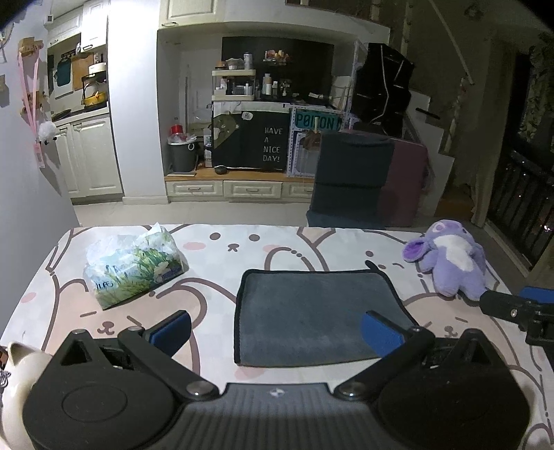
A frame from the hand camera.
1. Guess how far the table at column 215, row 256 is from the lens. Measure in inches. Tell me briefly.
Around 20.5 in.
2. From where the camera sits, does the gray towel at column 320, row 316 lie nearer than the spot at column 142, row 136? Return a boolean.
true
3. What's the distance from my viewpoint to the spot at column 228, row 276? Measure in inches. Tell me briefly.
Close to 19.0 in.
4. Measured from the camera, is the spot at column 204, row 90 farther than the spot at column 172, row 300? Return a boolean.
true
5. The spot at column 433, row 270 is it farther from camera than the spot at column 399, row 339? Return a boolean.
true
